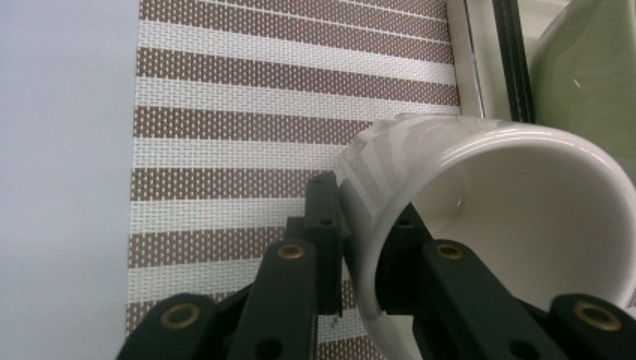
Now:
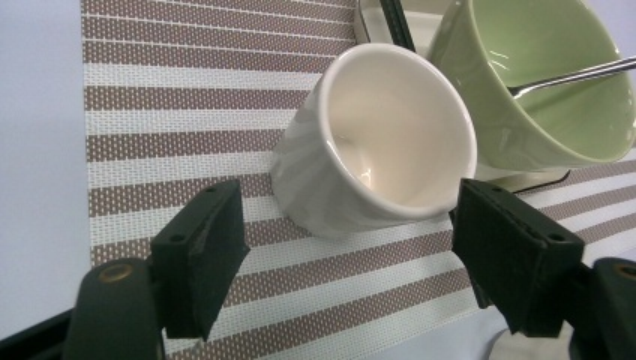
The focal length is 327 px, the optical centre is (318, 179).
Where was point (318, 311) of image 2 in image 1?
[365, 335]
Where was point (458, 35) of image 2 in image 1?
[599, 30]
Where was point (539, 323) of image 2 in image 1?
on the gripper
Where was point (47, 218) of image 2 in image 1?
[86, 195]
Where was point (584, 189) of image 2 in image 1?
out of view
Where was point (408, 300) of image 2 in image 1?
hidden
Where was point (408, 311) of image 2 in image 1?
hidden
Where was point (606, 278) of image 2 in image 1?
on the gripper
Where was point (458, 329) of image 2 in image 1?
out of view
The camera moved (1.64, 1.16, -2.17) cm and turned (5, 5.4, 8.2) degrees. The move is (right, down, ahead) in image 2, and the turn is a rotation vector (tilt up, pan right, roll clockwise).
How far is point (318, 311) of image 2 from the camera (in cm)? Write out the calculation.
In image 1: (365, 335)
Lens distortion: small
Corrected for the turn = (365, 335) rotated by (-5, -5.4, -8.2) degrees = (360, 363)
Parallax in y = 363 - 311 = 52 px
Pixels from centre = 363 - 179 = 184 px
Depth = (focal length * move down - pixels from centre * move ahead) / parallax = (327 * 1.16 - 184 * (-2.17)) / 52 = (379.32 - (-399.28)) / 52 = 778.6 / 52 = 15.0 cm
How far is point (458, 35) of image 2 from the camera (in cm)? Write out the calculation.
In image 1: (599, 30)
Lens distortion: small
Corrected for the turn = (599, 30) rotated by (-5, -5.4, -8.2) degrees = (521, 40)
Parallax in x = 521 - 458 = 63 px
Pixels from centre = 521 - 318 = 203 px
Depth = (focal length * move right - pixels from centre * move ahead) / parallax = (327 * 1.64 - 203 * (-2.17)) / 63 = (536.28 - (-440.51)) / 63 = 976.79 / 63 = 15.5 cm
